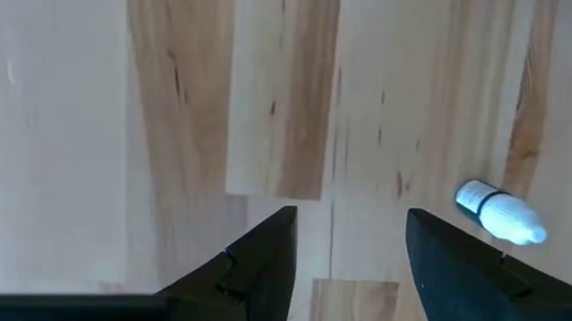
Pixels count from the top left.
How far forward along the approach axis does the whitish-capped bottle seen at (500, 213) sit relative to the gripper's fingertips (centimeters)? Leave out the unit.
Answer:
3.2
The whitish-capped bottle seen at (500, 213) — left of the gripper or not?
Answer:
no
